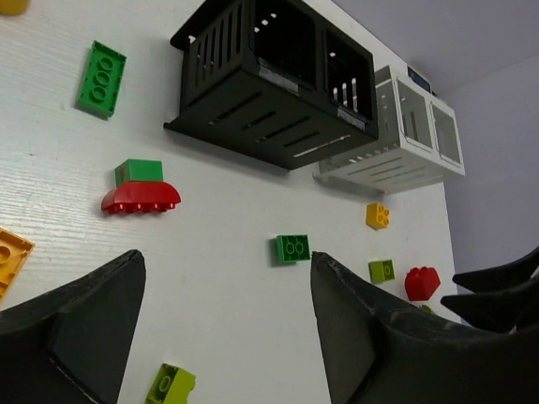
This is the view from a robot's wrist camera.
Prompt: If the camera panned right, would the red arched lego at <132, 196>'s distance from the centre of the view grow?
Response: Yes.

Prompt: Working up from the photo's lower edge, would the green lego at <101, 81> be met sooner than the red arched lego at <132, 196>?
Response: No.

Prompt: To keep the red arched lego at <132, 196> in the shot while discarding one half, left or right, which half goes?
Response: Right.

